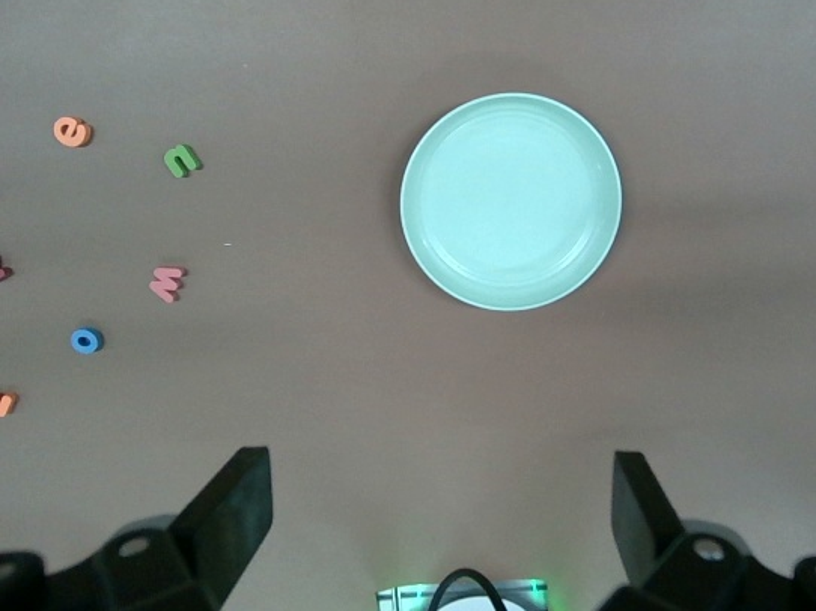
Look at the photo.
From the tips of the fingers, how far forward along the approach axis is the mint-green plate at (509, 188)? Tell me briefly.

The approach-axis offset between the TCP and the mint-green plate at (509, 188) is 38.4 centimetres.

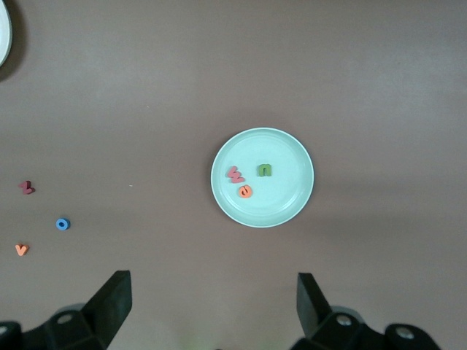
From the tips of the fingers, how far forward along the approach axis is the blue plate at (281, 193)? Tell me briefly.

The approach-axis offset between the TCP and the blue plate at (281, 193) is 40.7 centimetres.

